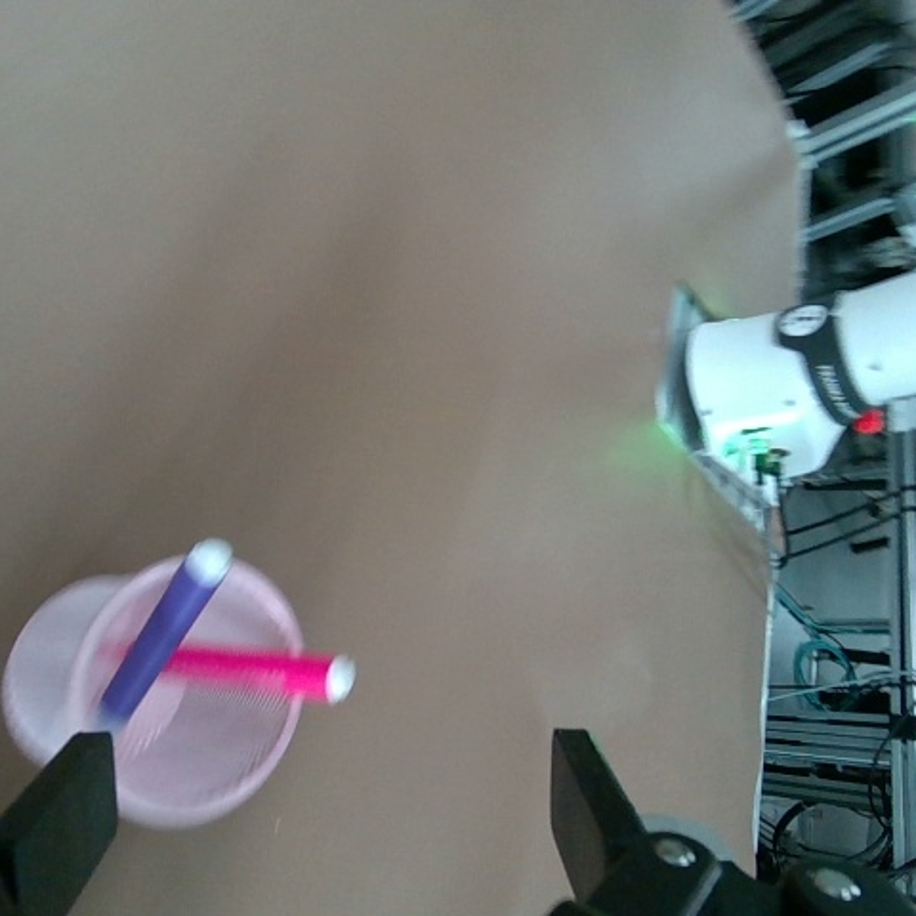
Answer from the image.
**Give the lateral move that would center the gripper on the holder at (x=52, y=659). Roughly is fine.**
About 13 cm to the left.

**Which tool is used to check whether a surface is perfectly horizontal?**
A spirit level

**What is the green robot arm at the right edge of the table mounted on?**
The robot arm is white, not green, and it is mounted on a metal plate at the table's edge.

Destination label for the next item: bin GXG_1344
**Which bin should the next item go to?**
Bin GXG_1344

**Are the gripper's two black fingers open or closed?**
Open

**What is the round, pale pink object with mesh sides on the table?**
A mesh pen cup

